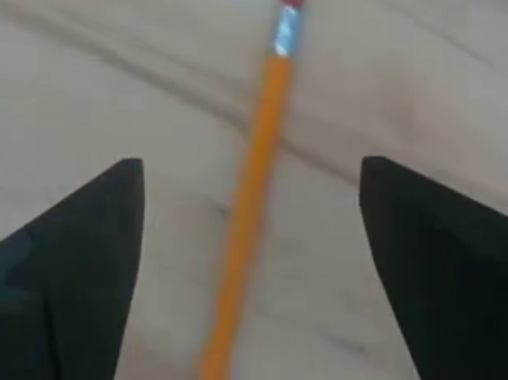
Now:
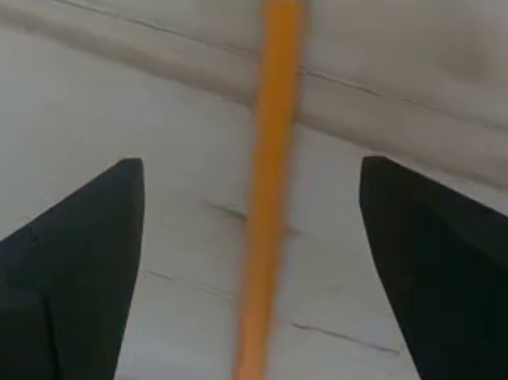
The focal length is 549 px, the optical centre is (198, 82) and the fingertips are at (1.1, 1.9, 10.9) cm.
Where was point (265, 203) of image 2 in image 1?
[247, 205]
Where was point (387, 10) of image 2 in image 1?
[349, 77]
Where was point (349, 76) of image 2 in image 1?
[318, 119]
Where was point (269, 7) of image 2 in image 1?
[268, 61]
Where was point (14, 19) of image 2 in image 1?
[89, 49]
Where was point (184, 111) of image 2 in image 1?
[195, 128]
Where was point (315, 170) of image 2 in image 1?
[287, 184]
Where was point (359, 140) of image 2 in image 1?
[321, 165]
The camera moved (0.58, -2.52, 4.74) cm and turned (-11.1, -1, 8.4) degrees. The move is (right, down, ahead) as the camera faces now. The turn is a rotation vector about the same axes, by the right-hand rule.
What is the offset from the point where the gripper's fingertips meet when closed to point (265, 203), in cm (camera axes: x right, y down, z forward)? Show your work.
Match in image 1: (247, 205)
Lens distortion: small
Without the rotation = (247, 205) rotated by (11.1, 1, -8.4) degrees = (265, 88)
Parallax in y = 88 - 203 = -115 px
Pixels from centre = 88 - 82 = 6 px
Depth = (focal length * move down - pixels from centre * move ahead) / parallax = (549 * (-2.52) - 6 * 4.74) / (-115) = (-1383.48 - 28.44) / (-115) = -1411.92 / (-115) = 12.3 cm
Right of the camera = (x - centre x) * depth / focal length = (265 - 198) * 12.3 / 549 = 1.5 cm
Down from the camera = (y - centre y) * depth / focal length = (203 - 82) * 12.3 / 549 = 2.7 cm
From the fingertips = (right, down, depth) - fingertips = (1.5, 2.7, 12.3) - (1.1, 1.9, 10.9) = (0.4, 0.8, 1.4) cm
Between the fingers? maybe
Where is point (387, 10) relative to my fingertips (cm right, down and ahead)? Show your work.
Match in image 1: (349, 77)
Lens distortion: small
Without the rotation = (349, 77) rotated by (11.1, 1, -8.4) degrees = (353, -55)
Parallax in y = -55 - 10 = -65 px
Pixels from centre = -55 - 82 = -137 px
Depth = (focal length * move down - pixels from centre * move ahead) / parallax = (549 * (-2.52) - (-137) * 4.74) / (-65) = (-1383.48 - (-649.38)) / (-65) = -734.1 / (-65) = 11.3 cm
Right of the camera = (x - centre x) * depth / focal length = (387 - 198) * 11.3 / 549 = 3.9 cm
Down from the camera = (y - centre y) * depth / focal length = (10 - 82) * 11.3 / 549 = -1.5 cm
From the fingertips = (right, down, depth) - fingertips = (3.9, -1.5, 11.3) - (1.1, 1.9, 10.9) = (2.8, -3.4, 0.4) cm
Between the fingers? no
